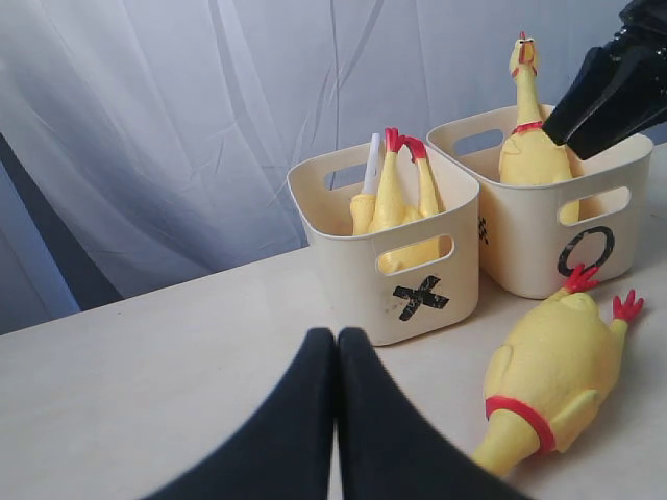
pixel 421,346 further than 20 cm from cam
Yep
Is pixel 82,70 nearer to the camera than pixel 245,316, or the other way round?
Pixel 245,316
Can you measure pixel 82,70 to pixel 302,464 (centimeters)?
83.2 cm
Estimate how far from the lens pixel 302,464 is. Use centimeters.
6.6 cm
